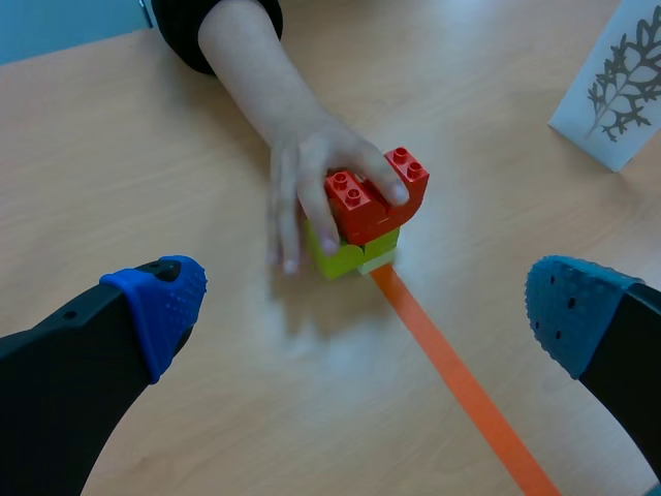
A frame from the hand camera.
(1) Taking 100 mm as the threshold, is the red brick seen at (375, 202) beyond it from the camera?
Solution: yes
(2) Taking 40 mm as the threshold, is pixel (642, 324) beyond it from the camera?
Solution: yes
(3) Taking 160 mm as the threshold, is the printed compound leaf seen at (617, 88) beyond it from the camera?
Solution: yes
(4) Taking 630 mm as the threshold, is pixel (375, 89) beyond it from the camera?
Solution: no
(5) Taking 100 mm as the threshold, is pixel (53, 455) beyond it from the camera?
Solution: no
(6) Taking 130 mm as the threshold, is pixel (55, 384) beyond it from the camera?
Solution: no
